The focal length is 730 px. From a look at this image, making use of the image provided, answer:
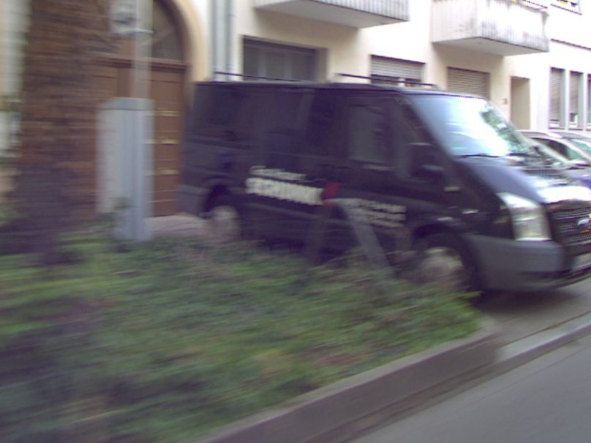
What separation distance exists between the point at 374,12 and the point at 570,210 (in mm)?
7553

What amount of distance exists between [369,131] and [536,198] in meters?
1.94

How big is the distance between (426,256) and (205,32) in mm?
6503

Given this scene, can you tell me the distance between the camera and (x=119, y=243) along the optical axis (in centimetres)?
718

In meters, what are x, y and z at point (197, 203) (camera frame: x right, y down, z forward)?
(-1.20, -0.21, 8.85)

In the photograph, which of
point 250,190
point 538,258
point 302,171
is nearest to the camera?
point 538,258

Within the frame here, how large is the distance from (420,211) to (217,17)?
6365 millimetres

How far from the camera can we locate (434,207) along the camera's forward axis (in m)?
6.60

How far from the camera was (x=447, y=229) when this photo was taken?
662 cm

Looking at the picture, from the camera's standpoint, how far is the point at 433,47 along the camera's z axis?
1649cm

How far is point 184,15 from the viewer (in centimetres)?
1134

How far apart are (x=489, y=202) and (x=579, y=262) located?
977 mm

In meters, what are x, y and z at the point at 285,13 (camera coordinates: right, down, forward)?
(-0.17, -3.63, 12.92)

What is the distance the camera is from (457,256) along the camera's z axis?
21.4 ft

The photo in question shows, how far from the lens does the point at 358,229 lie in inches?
253

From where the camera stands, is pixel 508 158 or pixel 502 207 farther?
pixel 508 158

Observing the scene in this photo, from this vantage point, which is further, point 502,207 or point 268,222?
point 268,222

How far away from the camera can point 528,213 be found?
630cm

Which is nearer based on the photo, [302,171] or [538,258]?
[538,258]

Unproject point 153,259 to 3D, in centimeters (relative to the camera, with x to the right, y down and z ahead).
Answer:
(-139, 35, 707)

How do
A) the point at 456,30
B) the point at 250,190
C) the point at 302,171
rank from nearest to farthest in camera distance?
the point at 302,171
the point at 250,190
the point at 456,30

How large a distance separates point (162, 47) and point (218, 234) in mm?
6009

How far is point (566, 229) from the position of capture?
642cm
